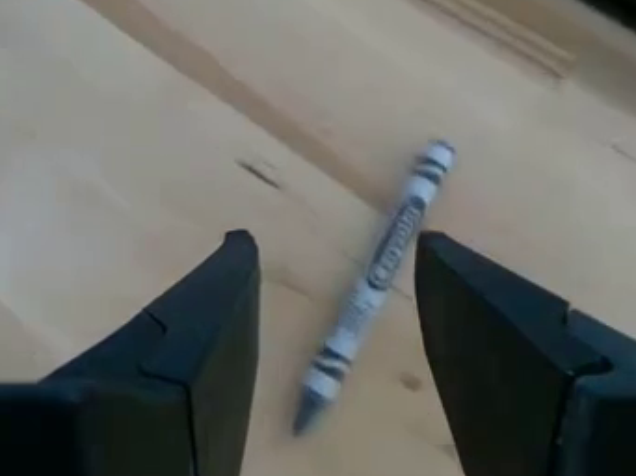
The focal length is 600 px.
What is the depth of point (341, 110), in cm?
18.7
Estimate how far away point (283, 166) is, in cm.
18.2
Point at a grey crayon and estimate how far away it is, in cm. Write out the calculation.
Location: (434, 162)
Edges: (296, 433), (443, 144)
Size in pixels = sqrt((443 - 296)^2 + (433 - 144)^2) = 324 px
Physical size ≈ 9.2 cm
Depth = focal length * physical size / size in pixels = 600 * 9.2 / 324 = 17.0 cm
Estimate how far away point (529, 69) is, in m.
0.19
